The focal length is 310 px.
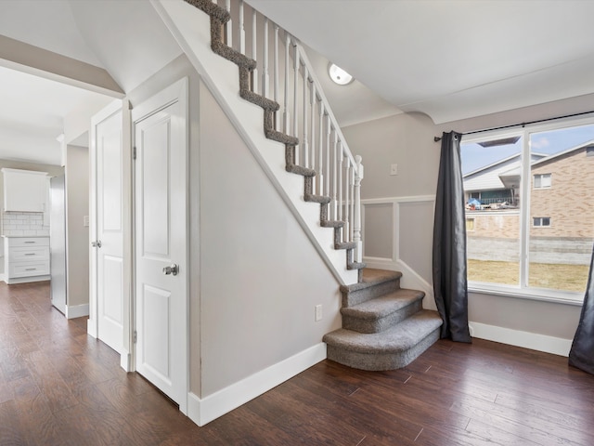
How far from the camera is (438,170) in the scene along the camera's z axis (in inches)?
127

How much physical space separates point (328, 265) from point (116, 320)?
1.94 meters

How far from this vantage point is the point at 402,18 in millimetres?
1881

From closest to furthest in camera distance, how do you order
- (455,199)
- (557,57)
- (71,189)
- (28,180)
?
(557,57)
(455,199)
(71,189)
(28,180)

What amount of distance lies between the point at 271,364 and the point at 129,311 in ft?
3.70

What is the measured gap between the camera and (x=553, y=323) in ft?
8.91

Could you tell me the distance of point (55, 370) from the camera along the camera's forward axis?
7.82 feet

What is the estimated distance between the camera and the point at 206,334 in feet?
5.68

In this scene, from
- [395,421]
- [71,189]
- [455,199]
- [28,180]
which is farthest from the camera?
[28,180]

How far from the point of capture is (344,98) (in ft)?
12.5

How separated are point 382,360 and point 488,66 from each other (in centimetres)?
237

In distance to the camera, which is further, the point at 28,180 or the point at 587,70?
the point at 28,180

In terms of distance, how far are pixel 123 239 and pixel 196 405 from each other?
1318 mm

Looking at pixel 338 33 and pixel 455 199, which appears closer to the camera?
pixel 338 33

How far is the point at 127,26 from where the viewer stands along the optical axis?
182 centimetres

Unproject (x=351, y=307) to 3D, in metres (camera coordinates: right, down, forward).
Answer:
(0.48, 0.75, 2.77)

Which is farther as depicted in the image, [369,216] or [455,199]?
[369,216]

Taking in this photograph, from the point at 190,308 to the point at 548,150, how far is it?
10.6ft

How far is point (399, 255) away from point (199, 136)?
8.69ft

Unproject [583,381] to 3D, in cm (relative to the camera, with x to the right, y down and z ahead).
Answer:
(206, 114, 224)

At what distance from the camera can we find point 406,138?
352cm

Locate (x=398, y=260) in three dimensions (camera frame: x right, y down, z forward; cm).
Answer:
(116, 43, 355)

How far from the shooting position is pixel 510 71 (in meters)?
2.42
